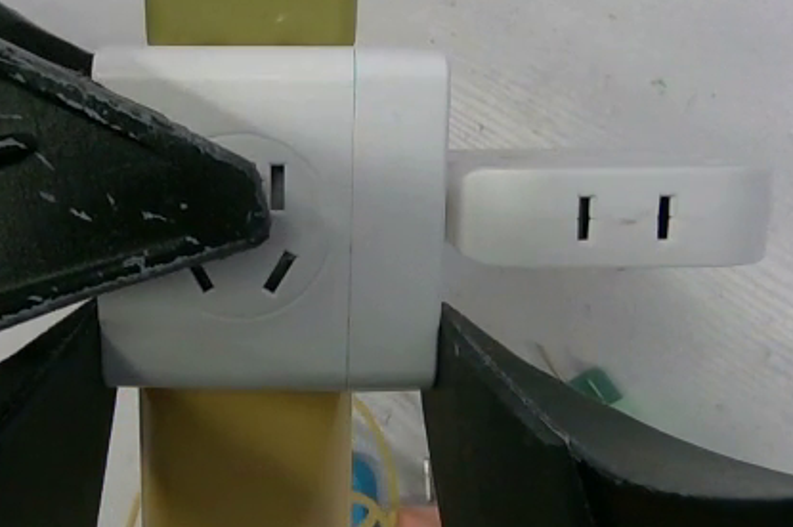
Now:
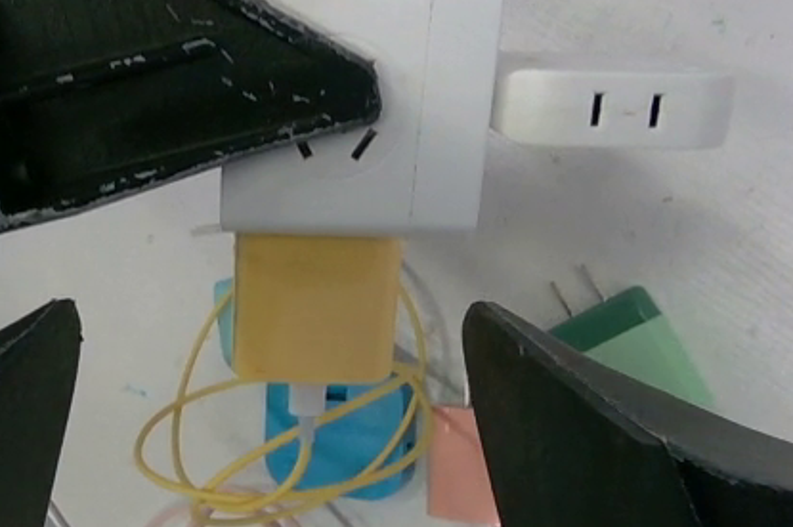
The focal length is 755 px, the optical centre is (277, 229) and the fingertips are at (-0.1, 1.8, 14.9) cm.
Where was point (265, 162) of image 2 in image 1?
[150, 299]
